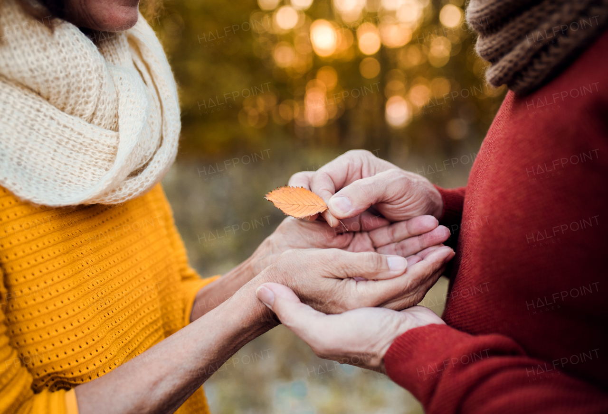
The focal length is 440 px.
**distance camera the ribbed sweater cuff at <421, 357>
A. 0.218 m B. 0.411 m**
B. 0.411 m

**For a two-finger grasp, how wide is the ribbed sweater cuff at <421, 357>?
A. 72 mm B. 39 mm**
A. 72 mm

